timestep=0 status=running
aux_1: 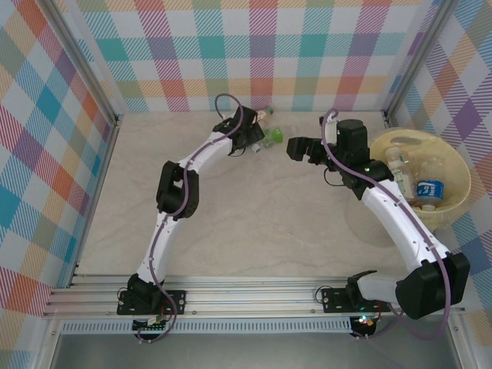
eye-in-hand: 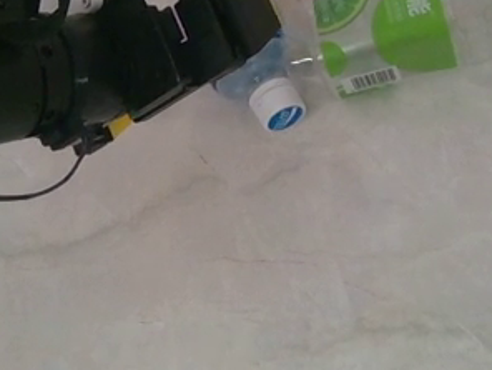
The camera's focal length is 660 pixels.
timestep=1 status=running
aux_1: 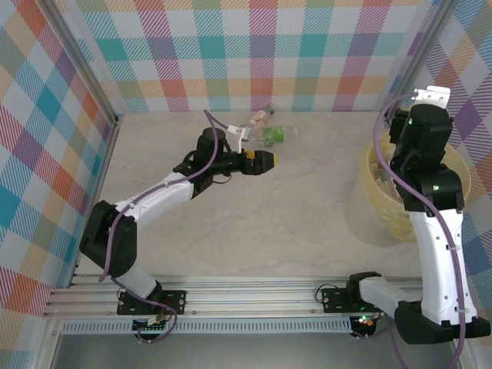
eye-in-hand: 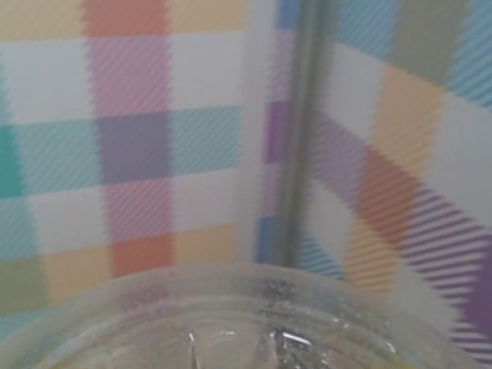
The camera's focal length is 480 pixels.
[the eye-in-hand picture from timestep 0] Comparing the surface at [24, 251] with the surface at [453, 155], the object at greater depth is the surface at [24, 251].
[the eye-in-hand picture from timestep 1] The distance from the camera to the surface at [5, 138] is 50.9 centimeters.
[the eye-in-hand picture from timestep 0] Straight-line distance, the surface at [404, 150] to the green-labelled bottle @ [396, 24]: 7.7 centimeters.
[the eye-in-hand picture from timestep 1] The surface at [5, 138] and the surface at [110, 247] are 19.5 centimeters apart.
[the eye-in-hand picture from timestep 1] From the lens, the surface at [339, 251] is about 61.1 centimeters away.
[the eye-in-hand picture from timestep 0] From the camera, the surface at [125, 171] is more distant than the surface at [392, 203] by 8.6 centimeters.
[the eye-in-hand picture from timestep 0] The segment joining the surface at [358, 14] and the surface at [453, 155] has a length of 9.9 centimeters.
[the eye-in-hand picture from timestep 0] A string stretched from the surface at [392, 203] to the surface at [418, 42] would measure 9.4 centimeters.
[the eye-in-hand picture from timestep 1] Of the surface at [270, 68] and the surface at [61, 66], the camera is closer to the surface at [61, 66].
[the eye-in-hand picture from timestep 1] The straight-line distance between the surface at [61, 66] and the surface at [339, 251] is 39.0 centimeters.
